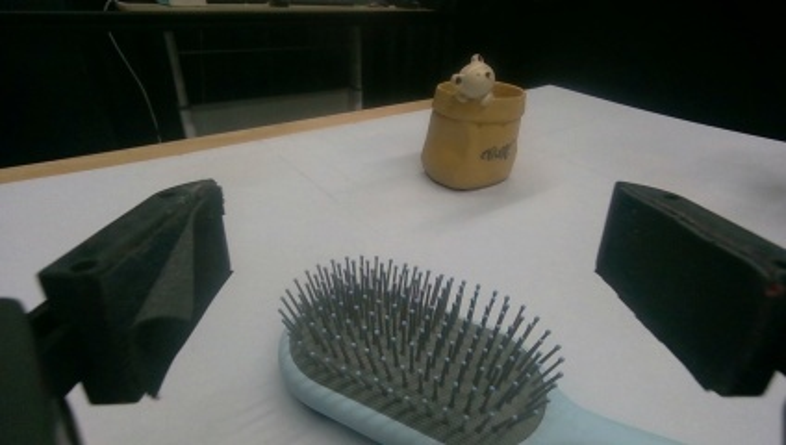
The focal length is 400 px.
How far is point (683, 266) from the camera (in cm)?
7.3
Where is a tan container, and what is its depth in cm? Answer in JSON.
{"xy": [469, 147], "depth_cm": 32.3}
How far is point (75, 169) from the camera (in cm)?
38.0
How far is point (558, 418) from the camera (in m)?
0.159
